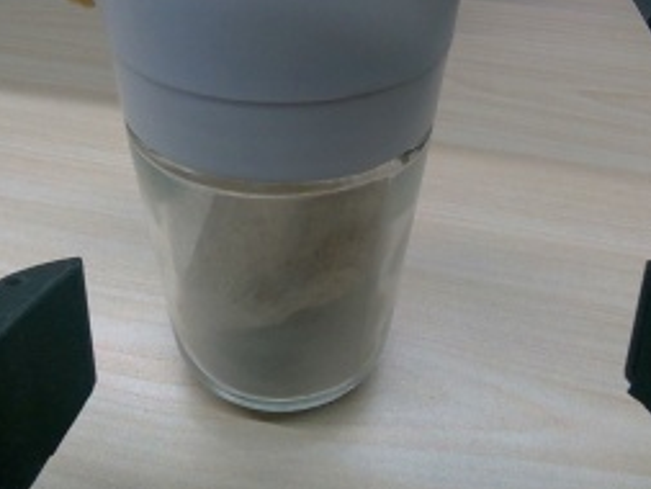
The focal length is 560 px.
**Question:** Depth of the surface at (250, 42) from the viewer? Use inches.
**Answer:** 2.9 inches

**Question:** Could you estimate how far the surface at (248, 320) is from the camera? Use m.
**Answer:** 0.115 metres

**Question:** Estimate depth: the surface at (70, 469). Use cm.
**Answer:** 13.5 centimetres

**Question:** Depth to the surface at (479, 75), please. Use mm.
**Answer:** 300 millimetres

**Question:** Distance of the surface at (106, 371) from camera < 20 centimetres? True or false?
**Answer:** true

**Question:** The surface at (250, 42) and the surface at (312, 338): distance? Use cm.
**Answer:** 6.6 centimetres

